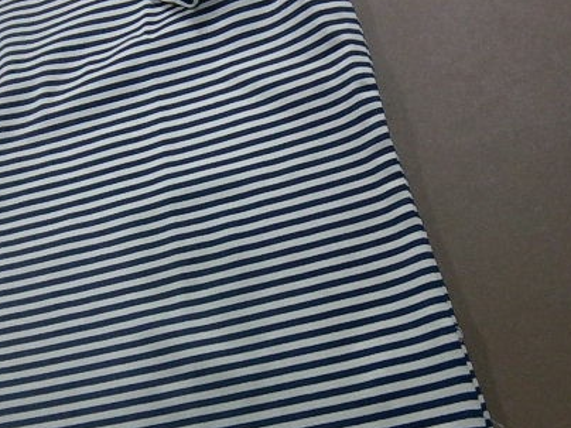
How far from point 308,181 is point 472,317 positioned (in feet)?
0.305

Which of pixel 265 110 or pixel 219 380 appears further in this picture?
pixel 265 110

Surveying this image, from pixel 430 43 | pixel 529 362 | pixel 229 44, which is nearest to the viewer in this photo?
pixel 529 362

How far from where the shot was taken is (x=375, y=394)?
0.837ft

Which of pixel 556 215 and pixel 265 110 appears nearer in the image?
pixel 556 215

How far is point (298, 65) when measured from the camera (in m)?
0.316

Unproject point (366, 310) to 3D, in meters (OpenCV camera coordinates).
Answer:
(0.034, 0.040, 0.268)

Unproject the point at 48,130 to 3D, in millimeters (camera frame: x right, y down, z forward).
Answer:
(-120, -42, 342)

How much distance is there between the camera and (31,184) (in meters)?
0.335

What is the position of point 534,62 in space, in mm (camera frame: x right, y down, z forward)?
(110, -67, 287)

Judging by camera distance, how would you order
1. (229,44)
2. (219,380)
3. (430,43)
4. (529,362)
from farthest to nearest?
(229,44) → (430,43) → (219,380) → (529,362)

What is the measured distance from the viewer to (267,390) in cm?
26.8

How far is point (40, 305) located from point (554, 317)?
22.9cm

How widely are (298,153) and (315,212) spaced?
0.101ft

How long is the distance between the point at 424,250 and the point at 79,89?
0.640 ft

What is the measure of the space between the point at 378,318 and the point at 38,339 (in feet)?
0.516

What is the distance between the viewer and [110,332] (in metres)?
0.296

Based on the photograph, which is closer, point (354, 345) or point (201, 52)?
point (354, 345)

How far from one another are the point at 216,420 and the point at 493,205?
147mm

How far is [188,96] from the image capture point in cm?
32.9

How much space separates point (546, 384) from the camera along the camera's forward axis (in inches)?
9.62

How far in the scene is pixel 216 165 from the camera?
1.019 ft

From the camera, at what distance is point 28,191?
0.334m
